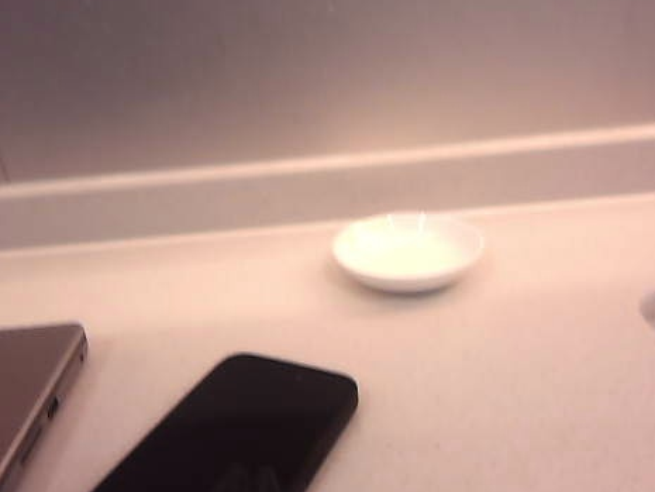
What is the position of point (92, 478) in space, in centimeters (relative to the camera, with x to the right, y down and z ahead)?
(-10.3, 10.2, 27.9)

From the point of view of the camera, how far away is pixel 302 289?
1.390ft

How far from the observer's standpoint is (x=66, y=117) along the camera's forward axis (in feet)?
1.642

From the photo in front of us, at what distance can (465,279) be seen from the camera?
0.420 metres

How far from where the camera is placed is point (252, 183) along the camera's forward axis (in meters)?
0.511

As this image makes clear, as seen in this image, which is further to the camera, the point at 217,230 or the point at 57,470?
the point at 217,230

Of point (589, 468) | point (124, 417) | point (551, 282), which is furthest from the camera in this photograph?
point (551, 282)

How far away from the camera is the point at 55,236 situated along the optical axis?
521mm

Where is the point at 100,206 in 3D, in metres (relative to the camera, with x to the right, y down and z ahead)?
(-0.183, -0.032, 0.514)

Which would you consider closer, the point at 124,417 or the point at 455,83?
the point at 124,417

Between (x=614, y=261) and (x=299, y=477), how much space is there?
0.902 ft

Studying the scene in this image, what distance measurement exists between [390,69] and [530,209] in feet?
0.519

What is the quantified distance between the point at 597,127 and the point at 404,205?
0.541ft

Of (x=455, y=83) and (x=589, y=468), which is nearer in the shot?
(x=589, y=468)

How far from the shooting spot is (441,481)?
0.265 metres

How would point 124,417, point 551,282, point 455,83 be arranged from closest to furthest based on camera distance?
point 124,417
point 551,282
point 455,83

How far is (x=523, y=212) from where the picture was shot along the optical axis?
516 millimetres

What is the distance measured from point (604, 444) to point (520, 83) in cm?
31.0

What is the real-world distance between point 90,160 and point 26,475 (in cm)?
29.4

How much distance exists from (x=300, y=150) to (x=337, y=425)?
0.279 meters

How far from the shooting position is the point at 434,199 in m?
0.522

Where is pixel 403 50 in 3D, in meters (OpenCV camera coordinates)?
(0.058, -0.149, 0.489)

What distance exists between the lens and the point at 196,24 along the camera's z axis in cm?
47.5
